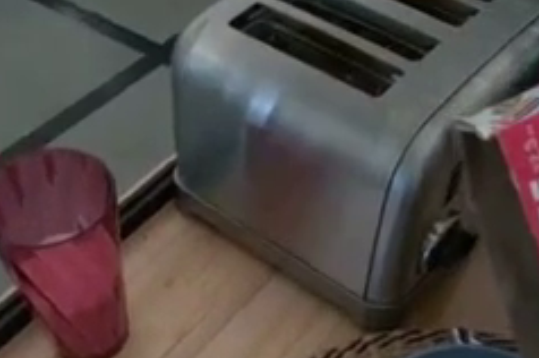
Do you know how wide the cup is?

7.9 cm

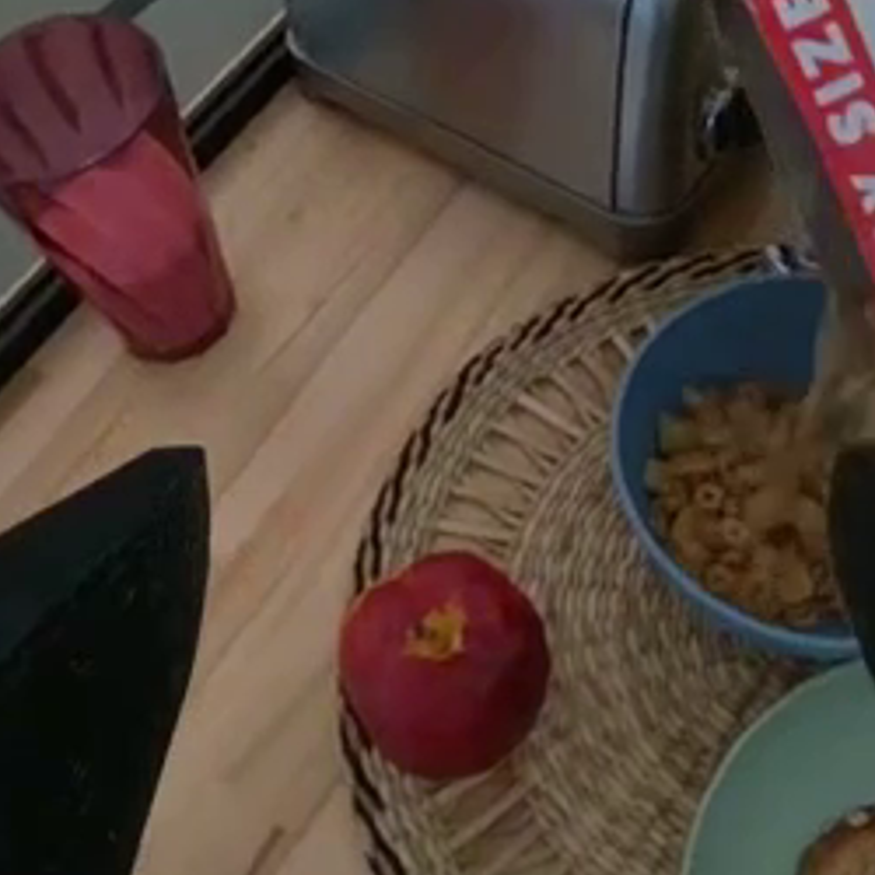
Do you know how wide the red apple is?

7.0 cm

